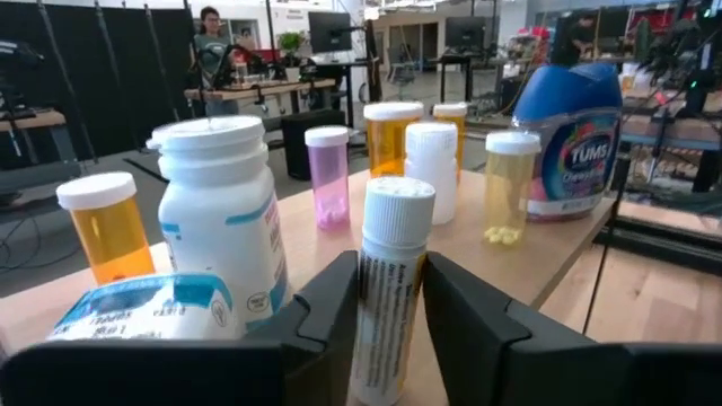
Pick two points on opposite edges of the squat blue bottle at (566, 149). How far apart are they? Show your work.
Physical size ≈ 8.8 cm
Endpoints: (566, 68), (566, 217)
Size in the image = 217 - 68 = 149 px
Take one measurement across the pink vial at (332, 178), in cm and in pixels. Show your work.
Physical size ≈ 2.3 cm
Endpoints: (311, 178), (348, 178)
Size in the image = 348 - 311 = 37 px
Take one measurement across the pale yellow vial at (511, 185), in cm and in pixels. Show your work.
Physical size ≈ 6.4 cm
Endpoints: (509, 245), (513, 130)
Size in the image = √((513 - 509)² + (245 - 130)²) = 115 px
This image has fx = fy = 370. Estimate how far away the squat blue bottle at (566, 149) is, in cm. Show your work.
Distance from the camera = focal length · physical size / size in the image = 370 · 8.8 / 149 = 21.9 cm
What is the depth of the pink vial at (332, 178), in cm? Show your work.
Distance from the camera = focal length · physical size / size in the image = 370 · 2.3 / 37 = 23.0 cm
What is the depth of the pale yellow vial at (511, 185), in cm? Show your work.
Distance from the camera = focal length · physical size / size in the image = 370 · 6.4 / 115 = 20.6 cm
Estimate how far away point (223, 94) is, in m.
2.786
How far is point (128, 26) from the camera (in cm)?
366.3
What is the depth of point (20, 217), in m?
2.298
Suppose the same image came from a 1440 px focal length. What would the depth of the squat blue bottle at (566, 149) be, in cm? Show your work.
Distance from the camera = focal length · physical size / size in the image = 1440 · 8.8 / 149 = 85.0 cm
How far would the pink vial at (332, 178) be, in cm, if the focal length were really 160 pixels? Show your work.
Distance from the camera = focal length · physical size / size in the image = 160 · 2.3 / 37 = 9.9 cm
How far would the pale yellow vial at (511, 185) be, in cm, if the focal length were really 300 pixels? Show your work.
Distance from the camera = focal length · physical size / size in the image = 300 · 6.4 / 115 = 16.7 cm
